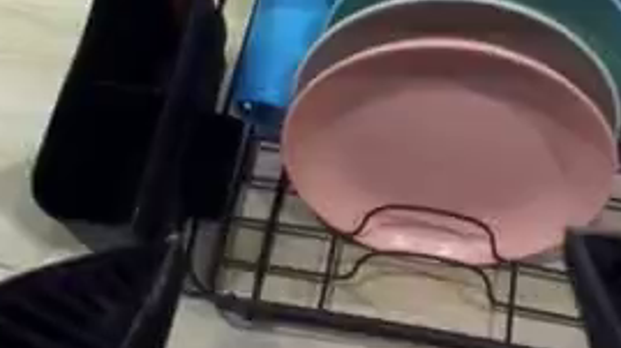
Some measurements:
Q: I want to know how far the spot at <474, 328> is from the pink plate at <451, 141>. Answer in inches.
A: 4.8
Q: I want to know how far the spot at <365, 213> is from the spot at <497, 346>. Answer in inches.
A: 4.2
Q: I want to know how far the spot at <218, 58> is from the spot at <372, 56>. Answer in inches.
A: 5.4
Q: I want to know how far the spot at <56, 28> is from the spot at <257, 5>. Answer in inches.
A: 6.2
